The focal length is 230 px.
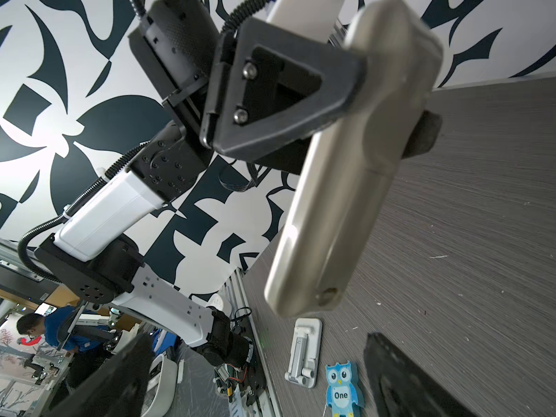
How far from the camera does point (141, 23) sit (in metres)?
0.171

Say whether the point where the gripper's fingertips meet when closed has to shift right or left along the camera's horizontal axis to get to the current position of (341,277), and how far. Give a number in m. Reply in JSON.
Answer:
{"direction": "right", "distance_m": 0.039}

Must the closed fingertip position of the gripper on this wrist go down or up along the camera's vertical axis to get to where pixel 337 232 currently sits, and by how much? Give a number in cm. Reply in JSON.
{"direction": "up", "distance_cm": 4.2}

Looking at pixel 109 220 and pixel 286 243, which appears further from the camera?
pixel 109 220

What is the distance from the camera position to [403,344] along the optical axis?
1.162 feet

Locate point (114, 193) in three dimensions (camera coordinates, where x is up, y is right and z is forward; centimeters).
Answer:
(1.7, -19.2, 25.9)

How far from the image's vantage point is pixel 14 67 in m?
0.486

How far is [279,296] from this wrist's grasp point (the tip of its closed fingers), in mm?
23

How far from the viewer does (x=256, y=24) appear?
0.114 meters

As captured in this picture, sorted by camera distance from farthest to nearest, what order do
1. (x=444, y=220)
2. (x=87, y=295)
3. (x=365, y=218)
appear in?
(x=444, y=220) → (x=87, y=295) → (x=365, y=218)

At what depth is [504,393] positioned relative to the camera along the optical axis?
267mm

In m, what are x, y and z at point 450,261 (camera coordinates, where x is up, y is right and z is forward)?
(-0.076, 0.258, 0.373)

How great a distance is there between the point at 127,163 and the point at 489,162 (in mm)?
549

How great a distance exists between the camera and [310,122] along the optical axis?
94 mm

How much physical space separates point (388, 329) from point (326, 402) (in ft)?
0.466

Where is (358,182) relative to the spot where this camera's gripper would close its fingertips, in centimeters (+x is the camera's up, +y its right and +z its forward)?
(6.1, 4.1, 0.6)

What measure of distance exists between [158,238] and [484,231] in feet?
2.580

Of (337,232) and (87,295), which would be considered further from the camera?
(87,295)

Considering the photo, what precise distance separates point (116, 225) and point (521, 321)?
1.629 feet

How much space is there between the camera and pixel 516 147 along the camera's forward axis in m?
0.400

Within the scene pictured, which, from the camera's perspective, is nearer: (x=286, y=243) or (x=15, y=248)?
(x=286, y=243)

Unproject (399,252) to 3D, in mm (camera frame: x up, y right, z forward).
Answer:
(-75, 217, 439)

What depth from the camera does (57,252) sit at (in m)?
0.298

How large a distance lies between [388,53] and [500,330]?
1.175 ft

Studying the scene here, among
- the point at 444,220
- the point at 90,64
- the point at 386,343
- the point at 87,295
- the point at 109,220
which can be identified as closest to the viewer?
the point at 386,343

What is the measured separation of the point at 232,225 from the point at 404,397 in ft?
2.482

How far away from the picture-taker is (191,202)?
0.731m
